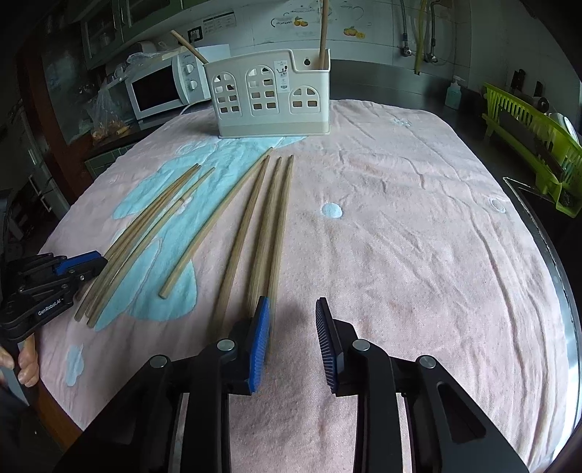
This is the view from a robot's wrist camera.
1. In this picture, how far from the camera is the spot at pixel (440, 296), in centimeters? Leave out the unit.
13.5
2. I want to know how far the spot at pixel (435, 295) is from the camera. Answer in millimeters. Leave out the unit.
137
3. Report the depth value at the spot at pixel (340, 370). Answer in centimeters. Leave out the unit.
7.0
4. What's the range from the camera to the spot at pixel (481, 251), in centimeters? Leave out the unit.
15.4
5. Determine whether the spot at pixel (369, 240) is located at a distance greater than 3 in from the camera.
yes
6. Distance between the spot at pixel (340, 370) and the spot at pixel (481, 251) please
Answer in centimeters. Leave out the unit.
18.7
